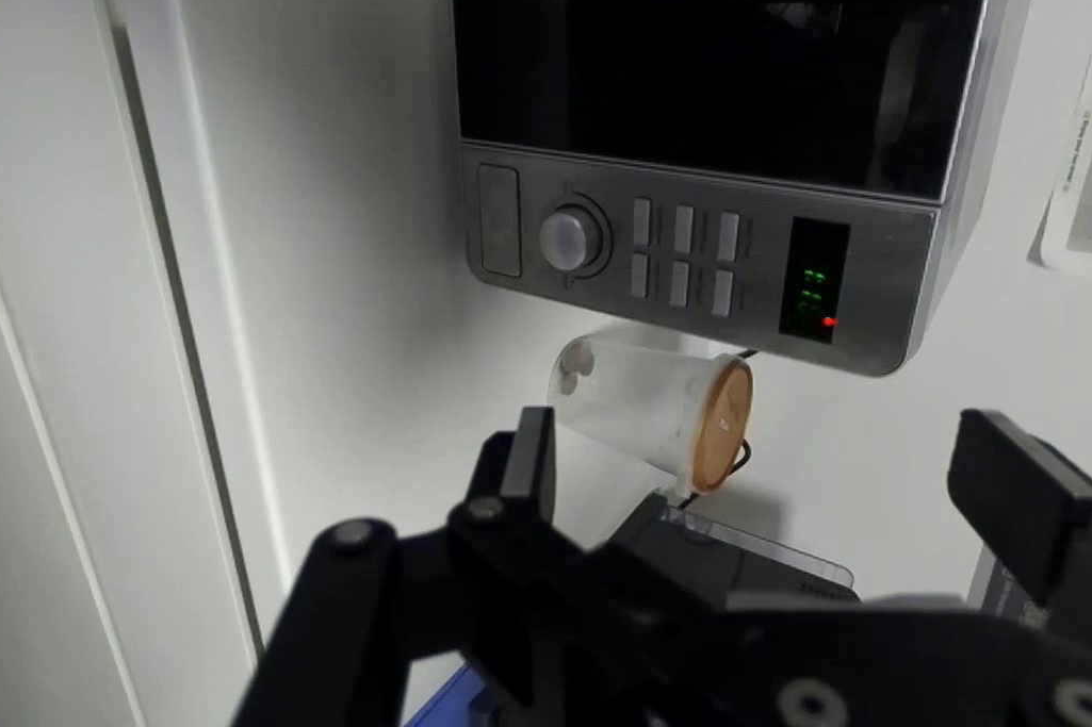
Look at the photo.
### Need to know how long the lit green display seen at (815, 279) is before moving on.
0.049 meters

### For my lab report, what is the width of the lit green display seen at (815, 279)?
0.022 meters

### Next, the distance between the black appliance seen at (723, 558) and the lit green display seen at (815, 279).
0.499 meters

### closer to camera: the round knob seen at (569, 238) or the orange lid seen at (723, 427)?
The round knob

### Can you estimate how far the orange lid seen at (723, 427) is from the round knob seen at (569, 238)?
0.217 meters

